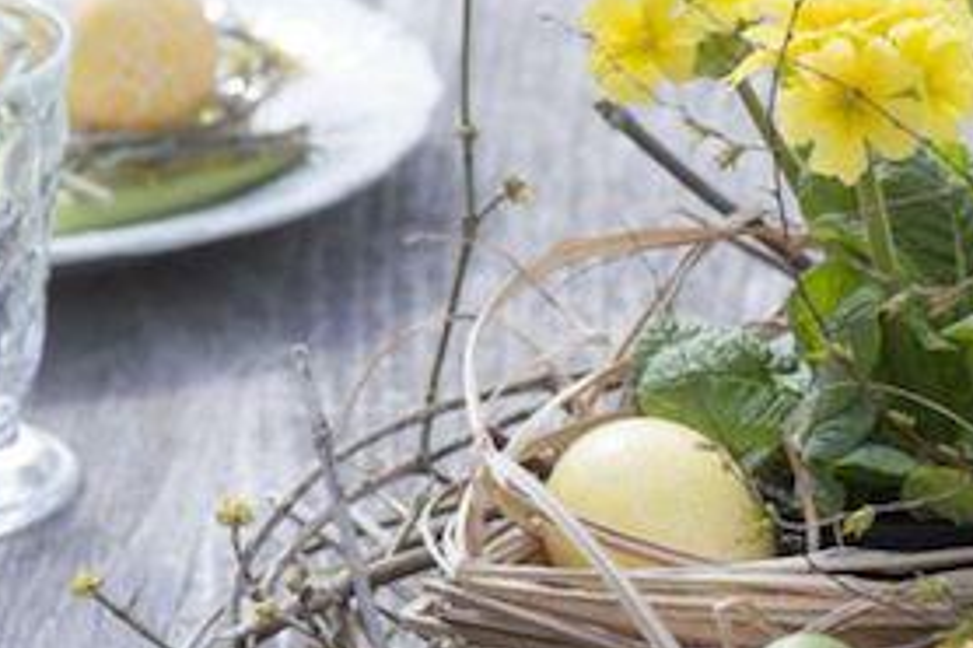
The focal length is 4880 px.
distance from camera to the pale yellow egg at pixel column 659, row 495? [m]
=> 1.052 m.
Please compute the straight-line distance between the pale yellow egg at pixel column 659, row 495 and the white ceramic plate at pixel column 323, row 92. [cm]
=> 39.3 cm.
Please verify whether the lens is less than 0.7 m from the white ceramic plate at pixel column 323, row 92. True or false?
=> False.
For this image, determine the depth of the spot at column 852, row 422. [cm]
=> 104.0 cm.
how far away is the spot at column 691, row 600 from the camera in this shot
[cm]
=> 101.8 cm.
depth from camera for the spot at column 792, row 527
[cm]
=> 105.4 cm.
